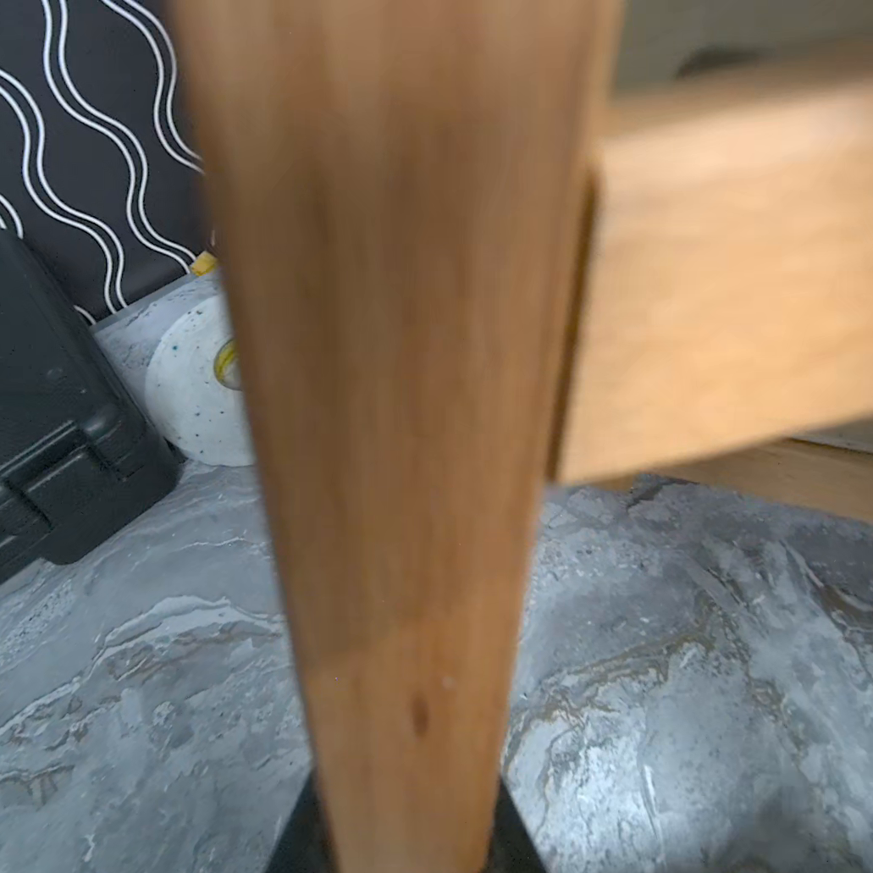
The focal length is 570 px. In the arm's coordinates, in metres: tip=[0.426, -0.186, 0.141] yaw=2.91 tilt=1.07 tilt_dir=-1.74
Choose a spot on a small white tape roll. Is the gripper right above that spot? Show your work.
Small white tape roll: pixel (196, 387)
Spot straight below the gripper: (464, 847)
Gap right in the picture ~ -0.135 m
Gap up in the picture ~ 0.203 m
Picture right, in the arm's axes = (cos(yaw), sin(yaw)) = (cos(2.91), sin(2.91)) = (-0.973, 0.230)
Picture up, in the arm's axes = (-sin(yaw), cos(yaw)) = (-0.230, -0.973)
Move = gap right * picture right + gap up * picture up = -0.135 * (-0.973, 0.230) + 0.203 * (-0.230, -0.973) = (0.085, -0.229) m
Goal = tip + move = (0.426, -0.186) + (0.085, -0.229) = (0.511, -0.415) m
Distance to move = sqrt(0.085**2 + (-0.229)**2) = 0.244 m
Lined up (within 0.02 m)? 0.244 >= 0.02, so no
